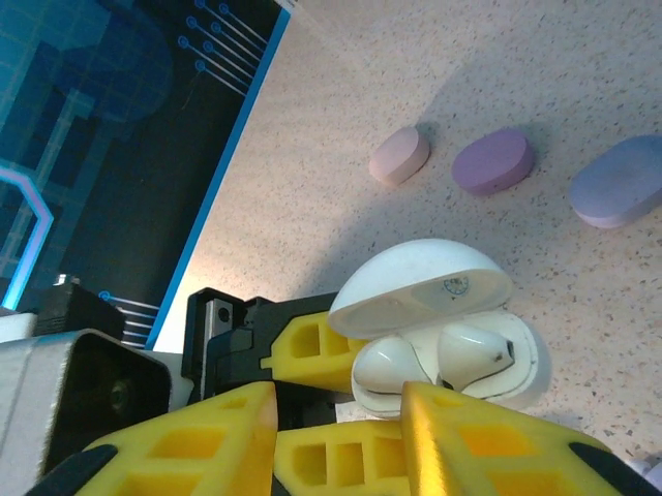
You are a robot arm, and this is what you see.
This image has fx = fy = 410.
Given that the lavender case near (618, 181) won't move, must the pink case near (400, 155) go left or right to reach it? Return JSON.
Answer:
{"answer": "right"}
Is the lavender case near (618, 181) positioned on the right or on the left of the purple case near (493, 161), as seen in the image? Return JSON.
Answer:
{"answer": "right"}
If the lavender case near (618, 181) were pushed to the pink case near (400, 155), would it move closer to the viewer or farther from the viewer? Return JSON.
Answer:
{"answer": "farther"}
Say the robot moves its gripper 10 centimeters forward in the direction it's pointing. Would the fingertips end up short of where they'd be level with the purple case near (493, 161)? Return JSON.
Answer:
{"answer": true}
